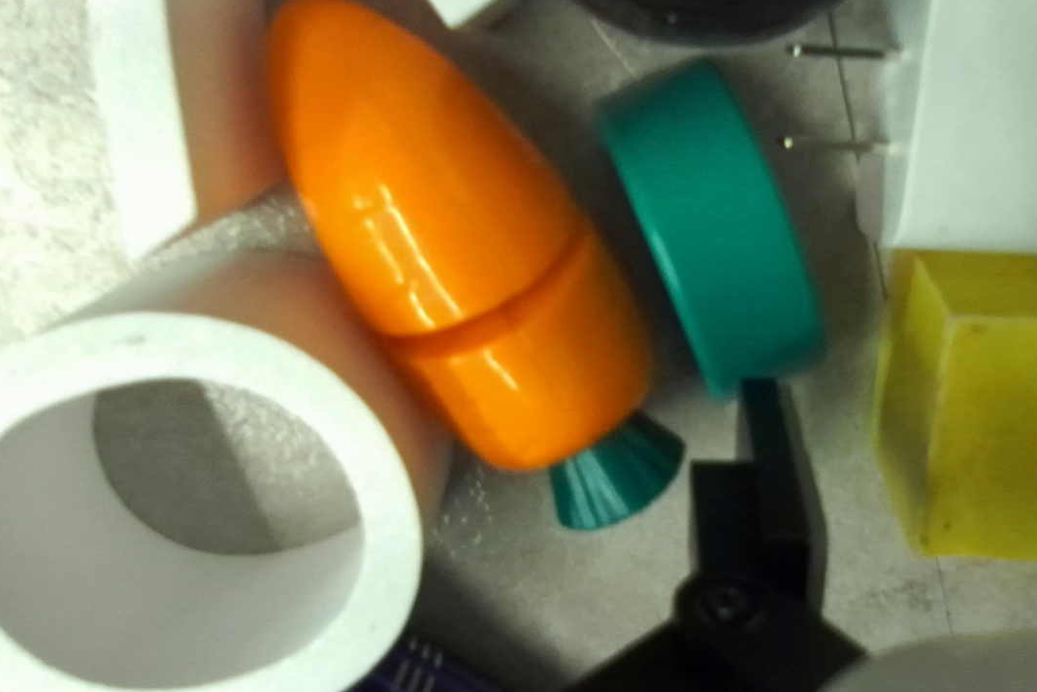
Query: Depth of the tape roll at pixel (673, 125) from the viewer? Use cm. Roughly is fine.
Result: 14 centimetres
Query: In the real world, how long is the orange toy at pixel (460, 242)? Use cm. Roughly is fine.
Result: 7 centimetres
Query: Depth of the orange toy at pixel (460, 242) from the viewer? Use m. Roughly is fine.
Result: 0.13 metres
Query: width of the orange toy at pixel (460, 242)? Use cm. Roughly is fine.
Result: 3 centimetres
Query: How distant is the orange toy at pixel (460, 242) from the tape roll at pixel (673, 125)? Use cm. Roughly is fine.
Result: 3 centimetres
